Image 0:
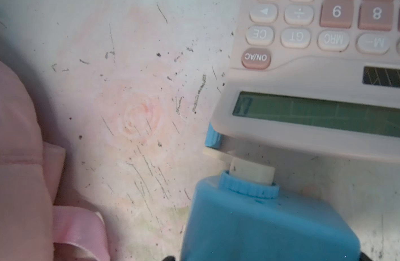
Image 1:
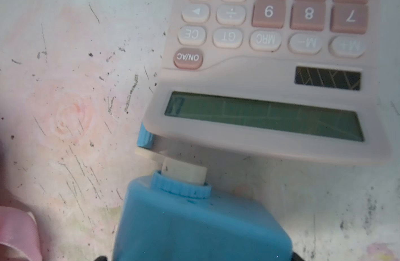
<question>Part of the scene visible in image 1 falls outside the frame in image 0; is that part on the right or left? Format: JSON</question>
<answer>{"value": "right"}</answer>
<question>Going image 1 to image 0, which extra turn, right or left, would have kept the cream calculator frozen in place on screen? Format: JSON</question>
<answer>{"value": "right"}</answer>
